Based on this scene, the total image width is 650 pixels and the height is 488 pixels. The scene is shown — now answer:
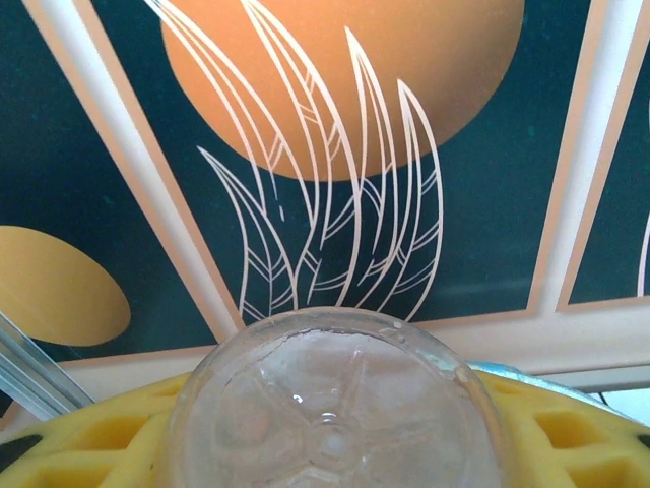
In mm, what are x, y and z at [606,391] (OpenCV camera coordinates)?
(330, 169, 462)

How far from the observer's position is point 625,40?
261 millimetres

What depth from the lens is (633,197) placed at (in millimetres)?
340

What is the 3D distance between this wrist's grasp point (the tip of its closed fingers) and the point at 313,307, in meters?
0.341

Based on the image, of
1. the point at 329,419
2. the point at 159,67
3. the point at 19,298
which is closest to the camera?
the point at 329,419

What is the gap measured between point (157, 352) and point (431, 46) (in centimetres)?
43.8

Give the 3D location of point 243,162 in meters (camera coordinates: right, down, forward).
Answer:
(-0.064, -0.067, 0.321)

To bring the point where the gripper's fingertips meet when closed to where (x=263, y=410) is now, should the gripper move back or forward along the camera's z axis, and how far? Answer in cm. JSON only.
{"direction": "back", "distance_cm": 2.4}

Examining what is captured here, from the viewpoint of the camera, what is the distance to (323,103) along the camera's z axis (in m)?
0.290

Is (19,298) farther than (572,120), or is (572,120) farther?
(19,298)

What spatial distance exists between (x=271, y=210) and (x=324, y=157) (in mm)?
70

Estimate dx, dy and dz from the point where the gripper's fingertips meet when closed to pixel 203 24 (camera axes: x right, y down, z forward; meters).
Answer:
(-0.078, -0.177, 0.163)

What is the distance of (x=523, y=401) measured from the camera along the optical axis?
7.4cm

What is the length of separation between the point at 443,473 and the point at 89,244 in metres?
0.397

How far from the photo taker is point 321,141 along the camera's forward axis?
309 mm

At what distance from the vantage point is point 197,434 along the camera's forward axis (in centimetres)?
6.6

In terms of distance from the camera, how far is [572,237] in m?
0.368

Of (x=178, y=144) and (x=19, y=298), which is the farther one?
(x=19, y=298)

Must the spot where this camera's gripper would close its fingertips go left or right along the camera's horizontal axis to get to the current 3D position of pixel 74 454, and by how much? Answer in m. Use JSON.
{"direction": "left", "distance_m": 0.038}

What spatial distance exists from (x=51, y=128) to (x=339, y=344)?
1.071 feet

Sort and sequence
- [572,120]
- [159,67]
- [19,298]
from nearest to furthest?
[159,67] → [572,120] → [19,298]

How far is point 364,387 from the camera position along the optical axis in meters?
0.071

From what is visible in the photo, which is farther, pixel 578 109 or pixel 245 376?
pixel 578 109

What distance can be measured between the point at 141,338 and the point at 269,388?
0.453 meters

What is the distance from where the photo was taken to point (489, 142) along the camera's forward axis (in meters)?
0.308

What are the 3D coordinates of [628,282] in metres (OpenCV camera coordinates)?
(0.311, 0.036, 0.405)

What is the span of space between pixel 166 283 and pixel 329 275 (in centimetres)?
16.8
